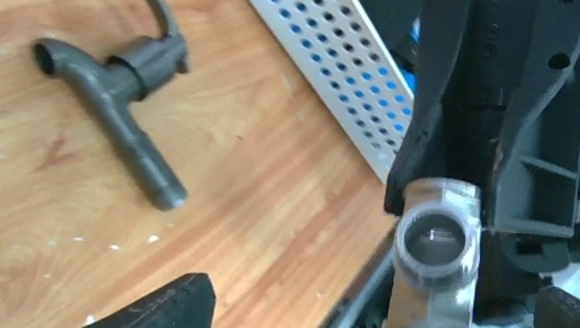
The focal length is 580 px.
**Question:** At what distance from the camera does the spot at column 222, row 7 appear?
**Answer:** About 437 mm.

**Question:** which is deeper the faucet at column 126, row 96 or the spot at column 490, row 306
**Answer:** The farther one is the spot at column 490, row 306.

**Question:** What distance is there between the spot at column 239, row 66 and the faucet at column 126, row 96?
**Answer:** Around 128 mm.

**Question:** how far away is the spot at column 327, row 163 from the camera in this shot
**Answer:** 506 mm, roughly.

